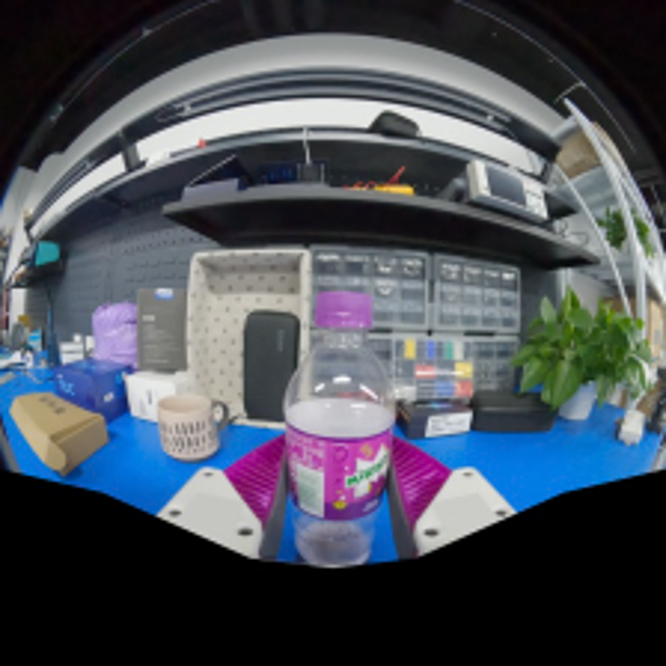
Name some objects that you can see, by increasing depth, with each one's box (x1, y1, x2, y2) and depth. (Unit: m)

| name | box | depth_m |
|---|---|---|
| beige mug | [158, 395, 229, 461] | 0.305 |
| white box | [125, 372, 196, 422] | 0.419 |
| black case | [470, 392, 556, 434] | 0.427 |
| black case | [244, 312, 300, 422] | 0.469 |
| dark gray box | [137, 288, 187, 372] | 0.502 |
| polka dot fabric bin | [187, 250, 312, 416] | 0.543 |

